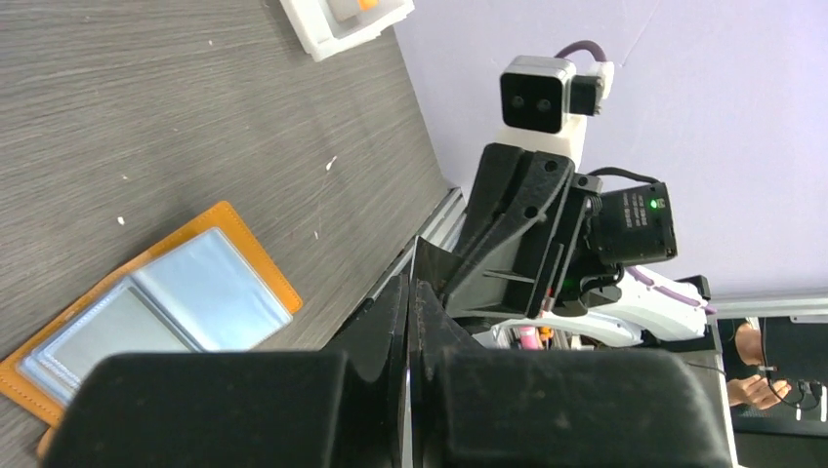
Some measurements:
**Question:** Lateral shift needed to align the end effector with the card holder seen at (x=29, y=361) (millimetres)? No need to be exact.
**Answer:** Around 193 mm to the left.

**Question:** How far away along the pointing direction is the card holder seen at (x=29, y=361) from the gripper fingertips (millimetres)? No need to be exact.
**Answer:** About 7 mm.

